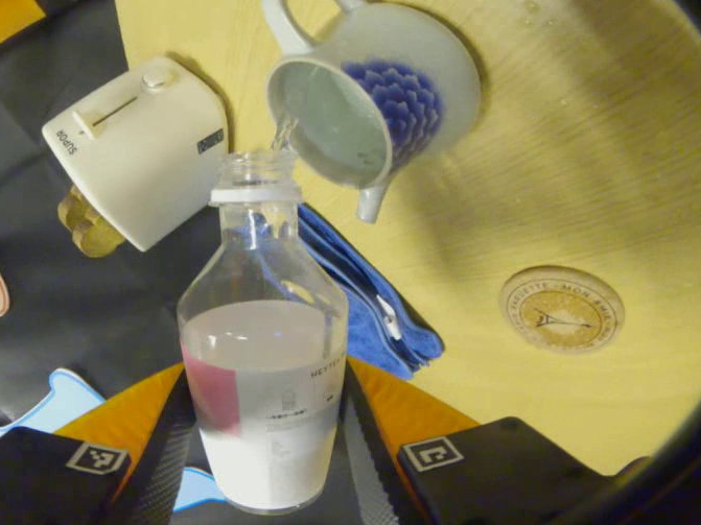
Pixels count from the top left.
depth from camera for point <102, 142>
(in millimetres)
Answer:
193 millimetres
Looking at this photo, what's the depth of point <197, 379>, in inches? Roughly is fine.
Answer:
4 inches
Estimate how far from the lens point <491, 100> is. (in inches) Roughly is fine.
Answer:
6 inches
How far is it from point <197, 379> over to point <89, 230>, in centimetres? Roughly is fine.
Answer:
26 centimetres
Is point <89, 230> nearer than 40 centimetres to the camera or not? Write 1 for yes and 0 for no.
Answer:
1
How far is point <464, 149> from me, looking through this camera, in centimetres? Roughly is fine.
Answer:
18 centimetres
